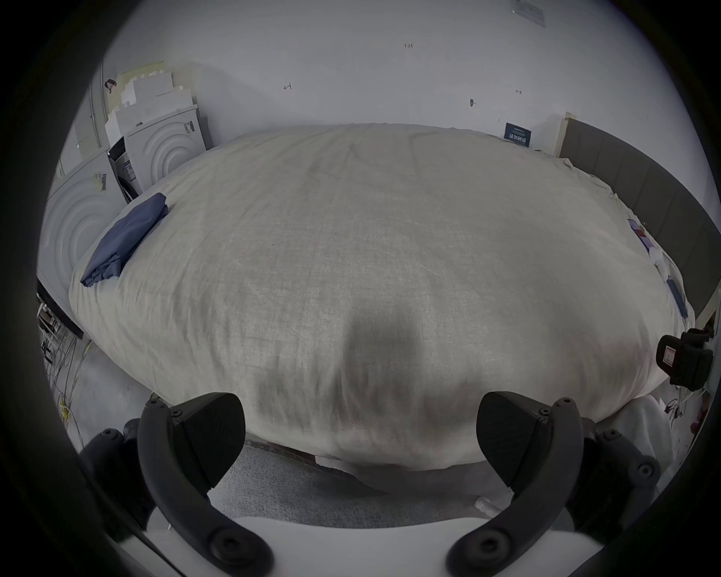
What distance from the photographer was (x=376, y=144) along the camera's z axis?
1.387ft

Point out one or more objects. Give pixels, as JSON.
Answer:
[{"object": "shirt", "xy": [125, 240]}]

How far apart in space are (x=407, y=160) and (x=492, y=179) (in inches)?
6.39

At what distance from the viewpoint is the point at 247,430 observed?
0.432 feet

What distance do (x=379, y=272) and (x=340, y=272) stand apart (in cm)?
3.1

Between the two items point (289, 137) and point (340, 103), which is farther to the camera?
point (340, 103)

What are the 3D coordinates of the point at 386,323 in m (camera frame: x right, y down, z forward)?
(0.017, 0.023, 0.139)

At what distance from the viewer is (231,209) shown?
252 mm

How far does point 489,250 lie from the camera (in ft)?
0.601

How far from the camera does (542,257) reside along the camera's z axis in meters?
0.179

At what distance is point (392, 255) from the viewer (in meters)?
0.179

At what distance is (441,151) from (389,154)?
14.1 cm

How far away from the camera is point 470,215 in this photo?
0.222 meters

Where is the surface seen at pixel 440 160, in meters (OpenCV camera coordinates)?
(0.157, -0.255, 0.353)

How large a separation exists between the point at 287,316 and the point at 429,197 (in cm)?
22.1

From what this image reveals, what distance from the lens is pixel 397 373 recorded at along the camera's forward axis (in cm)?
12.1

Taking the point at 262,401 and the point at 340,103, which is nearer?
the point at 262,401

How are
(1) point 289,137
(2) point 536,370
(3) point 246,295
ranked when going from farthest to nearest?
(1) point 289,137, (3) point 246,295, (2) point 536,370
